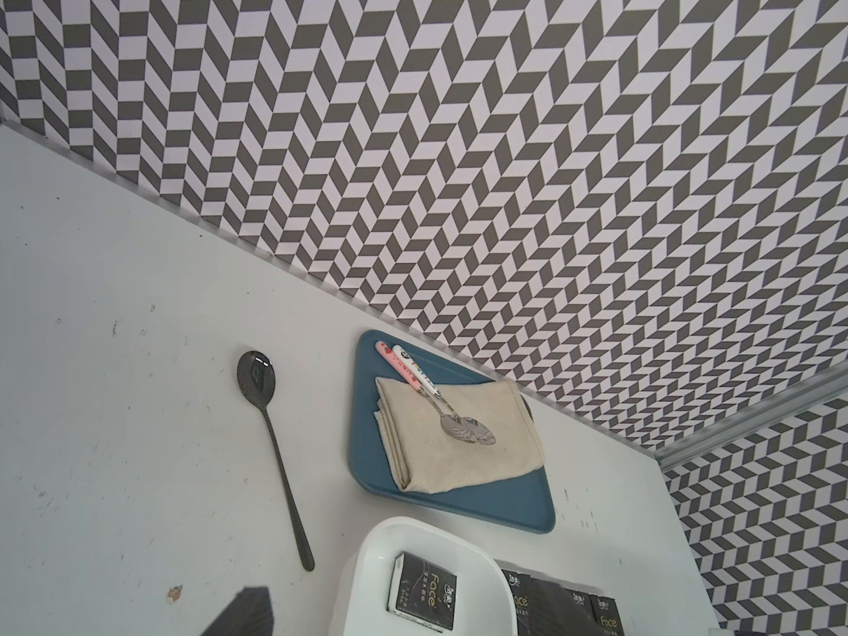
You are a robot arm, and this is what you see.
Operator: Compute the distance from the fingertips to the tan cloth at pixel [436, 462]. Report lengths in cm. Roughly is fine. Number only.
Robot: 38
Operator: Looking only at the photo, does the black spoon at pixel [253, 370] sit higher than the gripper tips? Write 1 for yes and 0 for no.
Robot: 1
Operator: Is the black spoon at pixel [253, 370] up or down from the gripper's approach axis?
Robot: down
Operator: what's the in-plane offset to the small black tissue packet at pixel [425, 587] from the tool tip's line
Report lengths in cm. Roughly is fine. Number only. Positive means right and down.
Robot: (+5, +26)
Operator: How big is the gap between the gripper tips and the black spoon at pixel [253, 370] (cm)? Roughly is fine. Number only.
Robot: 35
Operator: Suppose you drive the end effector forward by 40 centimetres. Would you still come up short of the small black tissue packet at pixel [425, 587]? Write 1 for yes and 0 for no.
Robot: 0
